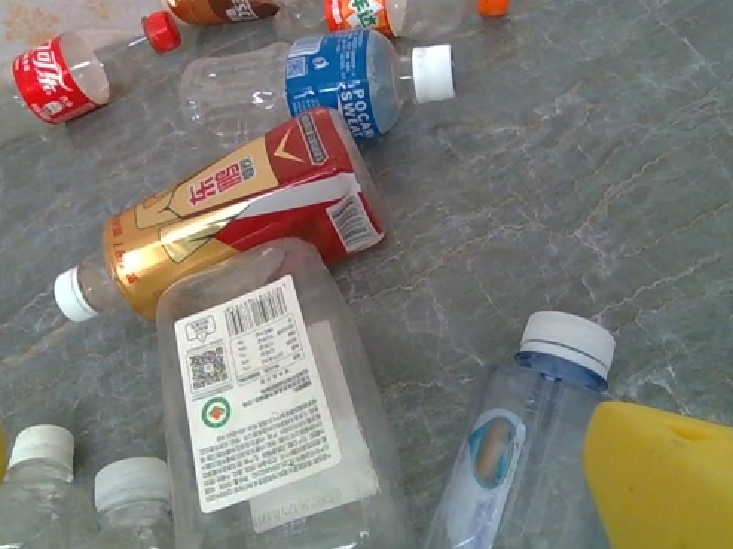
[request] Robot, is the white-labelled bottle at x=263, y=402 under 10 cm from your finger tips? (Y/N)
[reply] N.
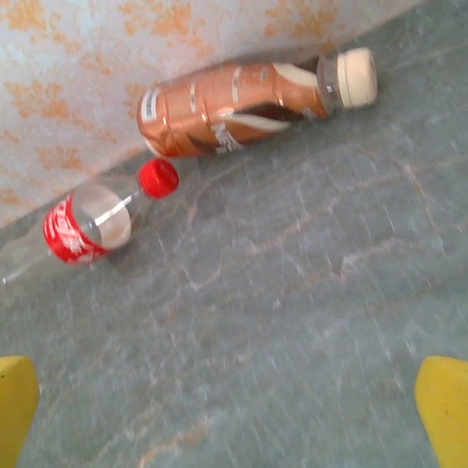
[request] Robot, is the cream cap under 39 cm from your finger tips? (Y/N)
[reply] Y.
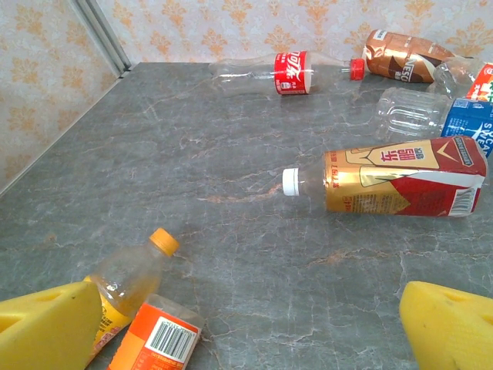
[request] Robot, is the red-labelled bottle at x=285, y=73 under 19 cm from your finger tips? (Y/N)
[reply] N.
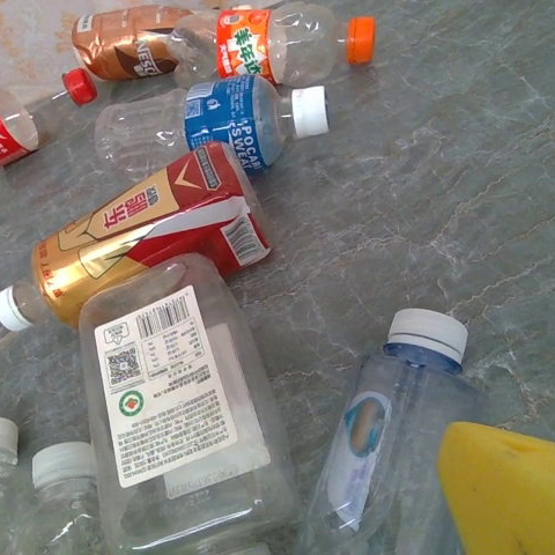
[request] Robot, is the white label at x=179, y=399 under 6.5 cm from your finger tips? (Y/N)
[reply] N.
